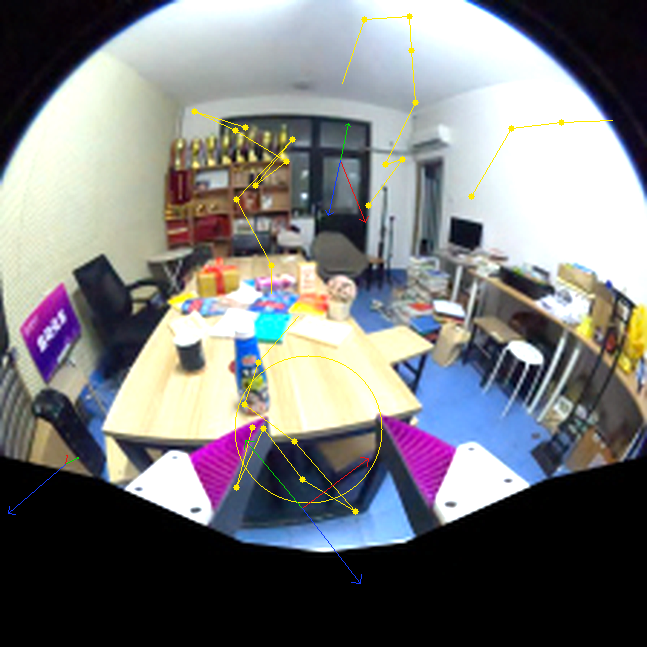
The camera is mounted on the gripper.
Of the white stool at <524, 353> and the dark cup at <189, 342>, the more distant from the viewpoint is the white stool.
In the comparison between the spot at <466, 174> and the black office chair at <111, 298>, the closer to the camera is the black office chair at <111, 298>.
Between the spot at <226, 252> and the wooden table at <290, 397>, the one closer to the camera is the wooden table at <290, 397>.
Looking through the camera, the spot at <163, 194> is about 2.59 m away.
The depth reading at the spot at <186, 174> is 2.72 m.
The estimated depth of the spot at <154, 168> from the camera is 2.15 m.
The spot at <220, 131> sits 2.66 m from the camera.
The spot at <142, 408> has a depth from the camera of 0.47 m.
